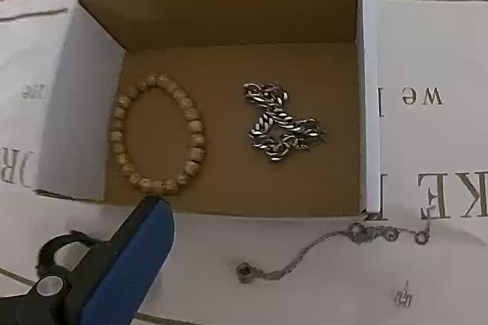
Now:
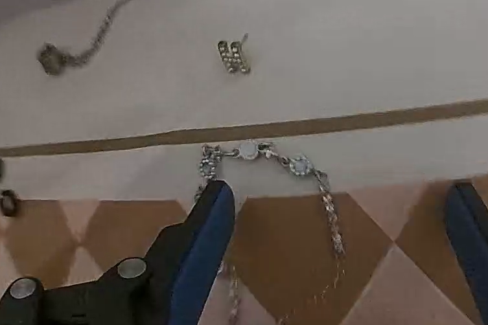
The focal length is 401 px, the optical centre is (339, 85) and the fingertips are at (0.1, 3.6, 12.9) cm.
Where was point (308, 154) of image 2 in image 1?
out of view
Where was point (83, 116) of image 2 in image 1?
[280, 317]
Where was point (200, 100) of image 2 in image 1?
[375, 318]
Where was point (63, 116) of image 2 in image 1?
[259, 314]
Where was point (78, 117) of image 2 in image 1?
[275, 317]
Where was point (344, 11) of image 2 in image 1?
[467, 271]
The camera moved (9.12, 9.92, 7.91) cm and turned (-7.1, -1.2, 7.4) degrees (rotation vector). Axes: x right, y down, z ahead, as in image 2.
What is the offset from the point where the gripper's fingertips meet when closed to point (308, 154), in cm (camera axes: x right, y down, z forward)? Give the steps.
In image 1: out of view, so can't triangulate
Depth by eye ≈ 13.0 cm
Right of the camera = (x − centre x) × depth / focal length = (308 − 339) × 13.0 / 401 = -1.0 cm
Down from the camera = (y − centre y) × depth / focal length = (154 − 85) × 13.0 / 401 = 2.2 cm
From the fingertips = (right, down, depth) − fingertips = (-1.0, 2.2, 13.0) − (0.1, 3.6, 12.9) = (-1.1, -1.4, 0.1) cm
Between the fingers? maybe
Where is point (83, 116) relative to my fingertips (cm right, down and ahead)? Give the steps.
In image 1: (280, 317)
Lens distortion: too large to triangulate
Depth by eye ≈ 14.0 cm
Right of the camera ≈ -10.5 cm
Down from the camera ≈ 1.3 cm
From the fingertips = (right, down, depth) − fingertips = (-10.5, 1.3, 14.0) − (0.1, 3.6, 12.9) = (-10.6, -2.3, 1.1) cm
Between the fingers? no
